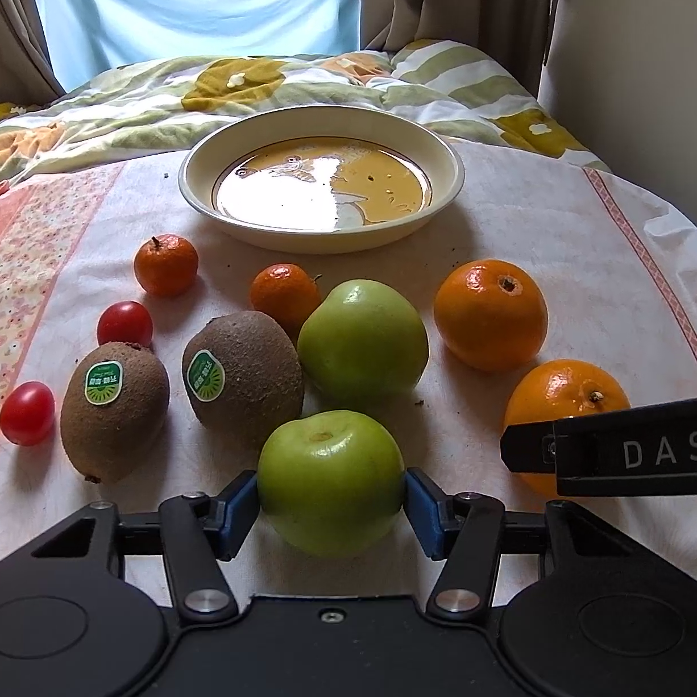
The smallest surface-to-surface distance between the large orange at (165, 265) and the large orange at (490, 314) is 13 centimetres.
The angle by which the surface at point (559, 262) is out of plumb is 90 degrees.
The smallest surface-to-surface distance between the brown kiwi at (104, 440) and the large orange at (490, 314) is 13 centimetres.
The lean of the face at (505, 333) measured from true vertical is 36 degrees.
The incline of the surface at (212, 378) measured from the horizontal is 34 degrees.
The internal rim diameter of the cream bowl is 19 centimetres.
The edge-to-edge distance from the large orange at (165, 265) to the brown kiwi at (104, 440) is 6 centimetres.
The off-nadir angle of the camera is 37 degrees.
